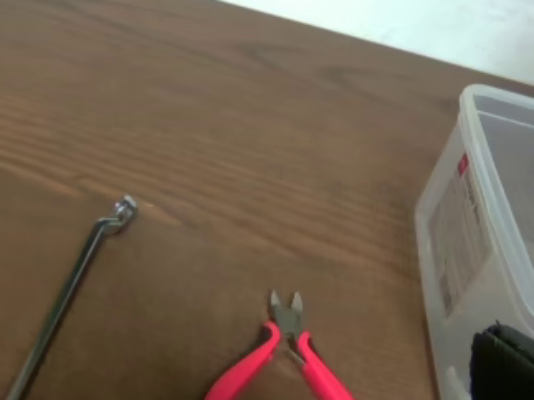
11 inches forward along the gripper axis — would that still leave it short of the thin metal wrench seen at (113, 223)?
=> no
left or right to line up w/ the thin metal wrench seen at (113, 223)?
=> Left.
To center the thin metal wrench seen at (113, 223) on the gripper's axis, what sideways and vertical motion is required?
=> 2.3 inches left, 3.9 inches down.
